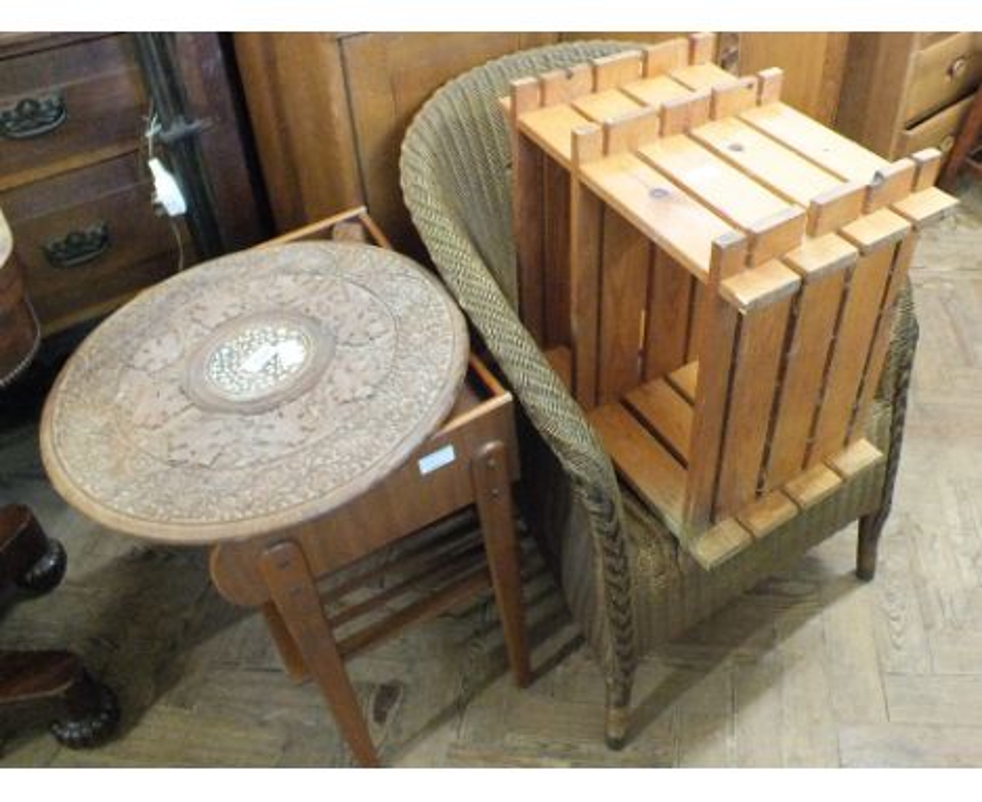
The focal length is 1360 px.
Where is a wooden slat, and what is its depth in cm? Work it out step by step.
Pixel: (712, 385)
Edge pixels: (695, 528), (731, 234)
Span in the image = sqrt((731 - 695)^2 + (528 - 234)^2) = 296 px
Actual span ≈ 27.9 cm
Depth = focal length * actual span / span in the image = 1360 * 27.9 / 296 = 128.2 cm
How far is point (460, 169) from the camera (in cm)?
160.7
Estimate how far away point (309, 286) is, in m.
1.466
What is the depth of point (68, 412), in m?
1.338
